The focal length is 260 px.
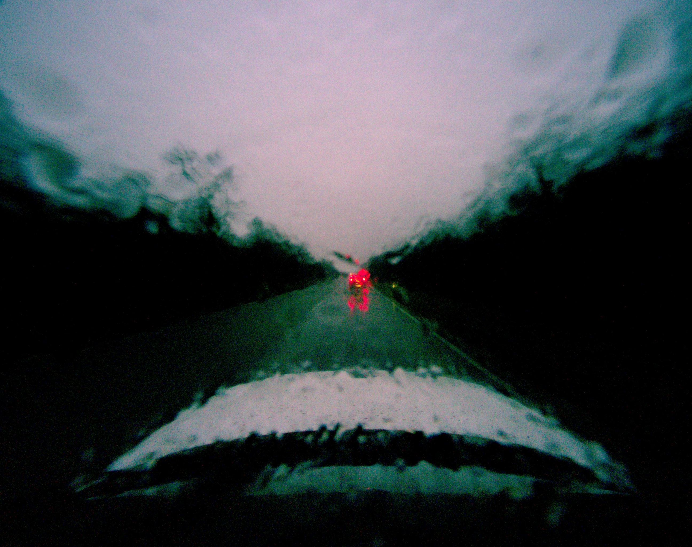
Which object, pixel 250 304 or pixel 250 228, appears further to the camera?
pixel 250 228

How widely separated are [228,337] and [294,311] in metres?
4.41

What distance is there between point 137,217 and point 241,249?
13341mm

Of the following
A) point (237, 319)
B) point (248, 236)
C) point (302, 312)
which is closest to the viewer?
point (237, 319)

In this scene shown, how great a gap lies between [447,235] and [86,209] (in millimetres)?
20475

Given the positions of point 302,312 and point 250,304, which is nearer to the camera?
point 302,312

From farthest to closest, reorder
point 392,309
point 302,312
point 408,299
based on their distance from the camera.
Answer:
1. point 392,309
2. point 408,299
3. point 302,312

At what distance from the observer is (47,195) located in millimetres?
9102

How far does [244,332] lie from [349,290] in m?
16.2

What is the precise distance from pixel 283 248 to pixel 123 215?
25.3m

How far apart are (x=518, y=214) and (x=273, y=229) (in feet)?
99.5

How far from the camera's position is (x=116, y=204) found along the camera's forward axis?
476 inches

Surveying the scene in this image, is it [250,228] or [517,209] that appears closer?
[517,209]

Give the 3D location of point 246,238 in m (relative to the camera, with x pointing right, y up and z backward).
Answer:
(-11.62, 3.63, -28.69)

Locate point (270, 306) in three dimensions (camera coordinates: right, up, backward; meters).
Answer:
(-3.82, -1.61, -12.33)

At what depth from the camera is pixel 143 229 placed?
1389 centimetres

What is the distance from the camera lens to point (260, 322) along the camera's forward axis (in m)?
8.30

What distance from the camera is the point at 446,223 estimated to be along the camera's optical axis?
17.8m

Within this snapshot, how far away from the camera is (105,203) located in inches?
461

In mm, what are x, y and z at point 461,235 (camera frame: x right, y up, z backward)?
(7501, 2429, -17541)

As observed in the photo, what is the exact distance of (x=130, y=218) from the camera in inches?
504

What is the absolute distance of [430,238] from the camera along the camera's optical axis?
24703mm

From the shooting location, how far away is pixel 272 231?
118 feet
